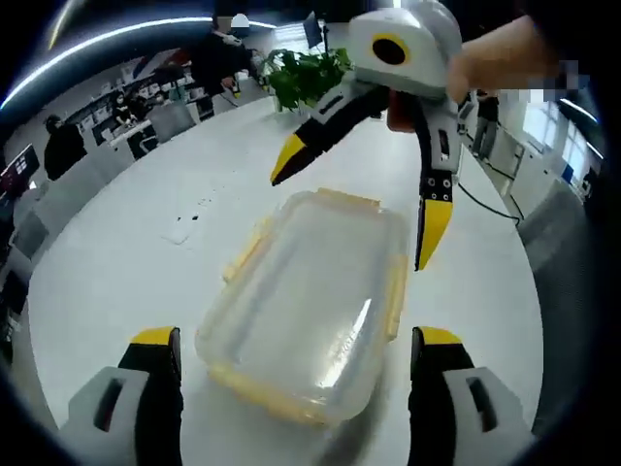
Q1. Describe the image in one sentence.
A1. A clear plastic container with yellowish clips sits on a white table in an office, with a second yellow-tipped gripper held above it and a green plant behind.

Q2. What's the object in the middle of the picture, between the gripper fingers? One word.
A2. container

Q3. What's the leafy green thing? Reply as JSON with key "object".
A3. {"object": "plant"}

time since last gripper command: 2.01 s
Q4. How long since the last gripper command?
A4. The last gripper command was 2.01 s ago.

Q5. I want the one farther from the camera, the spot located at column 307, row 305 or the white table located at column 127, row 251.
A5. the white table

